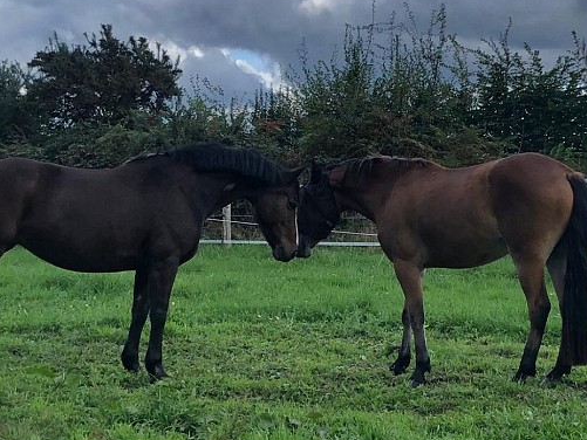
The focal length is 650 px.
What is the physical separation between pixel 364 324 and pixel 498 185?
2352 mm

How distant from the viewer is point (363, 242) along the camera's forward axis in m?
11.4

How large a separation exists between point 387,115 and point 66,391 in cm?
913

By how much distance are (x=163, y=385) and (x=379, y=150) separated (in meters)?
8.58

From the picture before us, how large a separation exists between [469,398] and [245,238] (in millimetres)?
9013

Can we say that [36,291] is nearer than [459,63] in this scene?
Yes

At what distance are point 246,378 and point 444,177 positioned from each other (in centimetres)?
221

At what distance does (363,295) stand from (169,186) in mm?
3171

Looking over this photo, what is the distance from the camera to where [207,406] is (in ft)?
13.2

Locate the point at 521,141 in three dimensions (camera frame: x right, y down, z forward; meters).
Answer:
(4.78, -1.65, 13.54)

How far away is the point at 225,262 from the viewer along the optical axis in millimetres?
10392

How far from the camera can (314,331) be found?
20.8ft

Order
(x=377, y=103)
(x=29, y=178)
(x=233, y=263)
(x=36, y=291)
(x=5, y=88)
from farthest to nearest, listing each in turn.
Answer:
(x=5, y=88) → (x=377, y=103) → (x=233, y=263) → (x=36, y=291) → (x=29, y=178)

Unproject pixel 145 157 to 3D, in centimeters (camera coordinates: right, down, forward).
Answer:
(-121, -51, 541)

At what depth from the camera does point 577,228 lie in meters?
4.63

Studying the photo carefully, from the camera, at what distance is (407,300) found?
204 inches

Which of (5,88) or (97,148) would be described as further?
(5,88)

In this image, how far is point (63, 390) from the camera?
442cm

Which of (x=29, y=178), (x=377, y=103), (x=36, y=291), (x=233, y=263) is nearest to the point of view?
(x=29, y=178)

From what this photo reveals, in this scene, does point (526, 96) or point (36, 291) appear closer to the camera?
point (36, 291)

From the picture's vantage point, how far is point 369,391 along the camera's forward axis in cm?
443

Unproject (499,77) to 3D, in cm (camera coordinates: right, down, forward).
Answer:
(439, -303, 1385)

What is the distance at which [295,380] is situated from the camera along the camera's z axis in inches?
185
